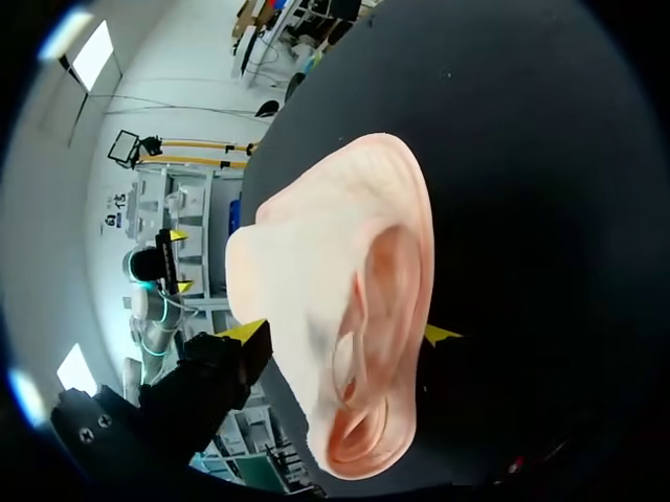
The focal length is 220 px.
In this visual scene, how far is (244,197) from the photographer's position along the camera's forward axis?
25.25 inches

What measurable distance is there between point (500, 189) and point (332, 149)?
142 millimetres

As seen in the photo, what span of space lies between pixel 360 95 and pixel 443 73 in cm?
7.6

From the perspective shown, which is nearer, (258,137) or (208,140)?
(208,140)

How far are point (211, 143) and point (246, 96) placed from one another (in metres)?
0.69

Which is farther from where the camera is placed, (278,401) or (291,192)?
(278,401)

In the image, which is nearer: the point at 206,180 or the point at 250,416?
the point at 206,180

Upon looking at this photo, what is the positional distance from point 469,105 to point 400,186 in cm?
5.5

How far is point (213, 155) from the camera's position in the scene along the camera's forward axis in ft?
5.72

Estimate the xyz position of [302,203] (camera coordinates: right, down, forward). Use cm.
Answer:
(-3.7, -4.4, 21.3)

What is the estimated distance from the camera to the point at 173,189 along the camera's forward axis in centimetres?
159.3

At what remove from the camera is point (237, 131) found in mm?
1886

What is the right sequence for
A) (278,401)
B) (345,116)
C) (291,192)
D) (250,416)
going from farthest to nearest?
1. (250,416)
2. (278,401)
3. (291,192)
4. (345,116)

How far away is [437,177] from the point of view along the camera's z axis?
0.300ft

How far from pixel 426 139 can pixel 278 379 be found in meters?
0.42

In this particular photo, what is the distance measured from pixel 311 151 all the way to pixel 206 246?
191.3 cm

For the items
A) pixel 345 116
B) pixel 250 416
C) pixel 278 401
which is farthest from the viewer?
pixel 250 416

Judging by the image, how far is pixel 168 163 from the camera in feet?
4.50

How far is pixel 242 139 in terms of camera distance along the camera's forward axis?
1932 mm

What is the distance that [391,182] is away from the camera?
108 millimetres

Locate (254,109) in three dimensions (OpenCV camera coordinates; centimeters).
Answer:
(-92.7, -151.4, 193.1)

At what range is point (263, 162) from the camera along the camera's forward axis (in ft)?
1.39

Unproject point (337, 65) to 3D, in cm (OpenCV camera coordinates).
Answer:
(-0.2, -18.6, 16.7)
